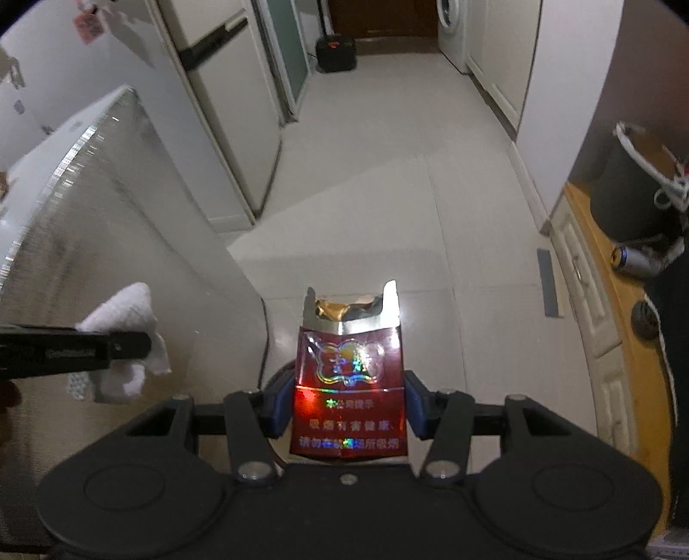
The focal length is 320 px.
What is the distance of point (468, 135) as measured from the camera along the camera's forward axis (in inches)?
50.48

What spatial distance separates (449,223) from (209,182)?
0.834 meters

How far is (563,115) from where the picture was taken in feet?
2.306

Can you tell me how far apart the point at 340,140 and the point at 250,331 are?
3.287 feet

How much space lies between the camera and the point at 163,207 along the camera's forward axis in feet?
1.540

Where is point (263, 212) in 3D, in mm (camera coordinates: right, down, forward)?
(-344, -338, 1182)

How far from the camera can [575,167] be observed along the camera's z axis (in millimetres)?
714

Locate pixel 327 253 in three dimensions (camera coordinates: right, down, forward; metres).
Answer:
(-0.079, -0.154, 1.050)

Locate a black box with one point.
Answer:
(336,54)

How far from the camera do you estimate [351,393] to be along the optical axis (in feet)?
0.405

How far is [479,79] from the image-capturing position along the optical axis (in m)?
1.387

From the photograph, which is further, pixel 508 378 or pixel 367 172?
pixel 367 172

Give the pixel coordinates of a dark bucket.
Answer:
(633,190)

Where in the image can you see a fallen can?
(637,258)

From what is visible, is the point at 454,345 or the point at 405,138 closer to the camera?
the point at 454,345

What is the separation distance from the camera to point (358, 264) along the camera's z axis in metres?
1.014

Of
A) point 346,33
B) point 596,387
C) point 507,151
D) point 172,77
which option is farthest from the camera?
point 346,33

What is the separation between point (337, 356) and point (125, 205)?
17.30 inches

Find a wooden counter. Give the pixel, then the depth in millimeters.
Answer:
(616,275), 613 millimeters

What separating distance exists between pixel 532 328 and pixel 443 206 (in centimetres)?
52.7

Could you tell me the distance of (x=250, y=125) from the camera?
1.008 meters

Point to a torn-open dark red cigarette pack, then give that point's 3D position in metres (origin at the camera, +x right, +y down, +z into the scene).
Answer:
[350,370], at (-0.001, 0.029, 0.128)
